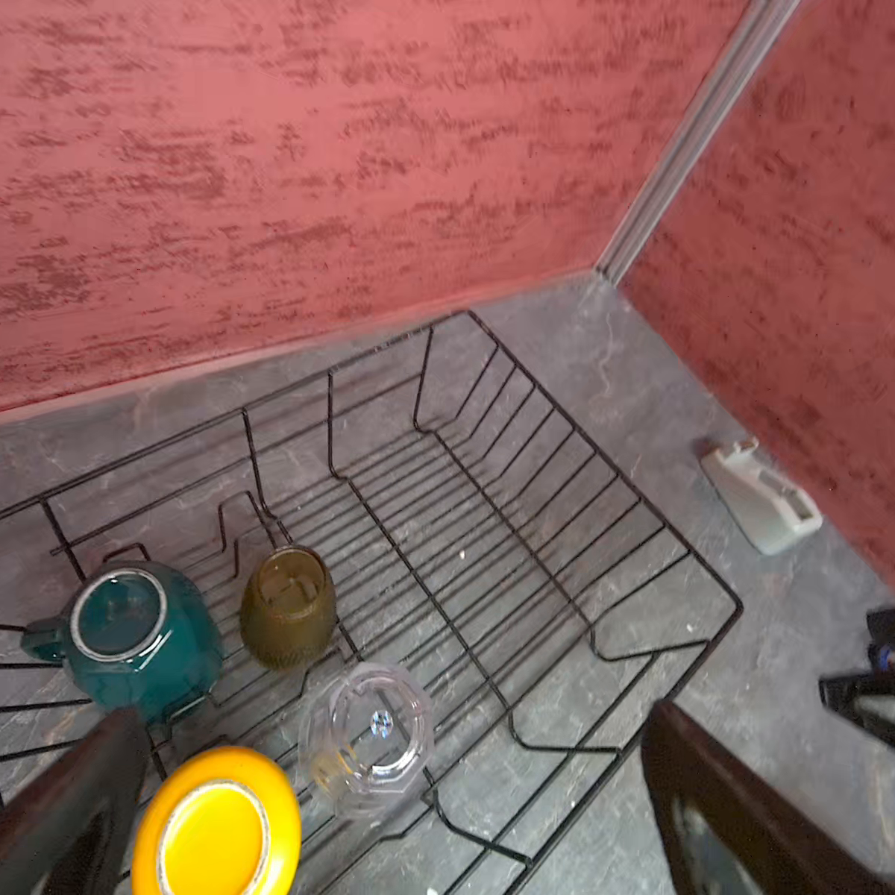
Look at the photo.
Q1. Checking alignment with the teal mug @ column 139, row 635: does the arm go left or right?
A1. Left.

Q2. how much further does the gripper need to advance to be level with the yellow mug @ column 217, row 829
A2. ~7.5 cm.

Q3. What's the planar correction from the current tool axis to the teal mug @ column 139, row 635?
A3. Left: 13.4 cm, down: 11.7 cm.

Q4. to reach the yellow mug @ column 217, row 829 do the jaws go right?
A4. No.

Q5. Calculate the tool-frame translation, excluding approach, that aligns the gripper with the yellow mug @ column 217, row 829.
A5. Left: 8.4 cm, down: 17.7 cm.

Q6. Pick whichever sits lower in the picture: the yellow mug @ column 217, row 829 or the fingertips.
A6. The yellow mug @ column 217, row 829.

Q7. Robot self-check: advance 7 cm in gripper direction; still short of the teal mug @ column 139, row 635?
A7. Yes.

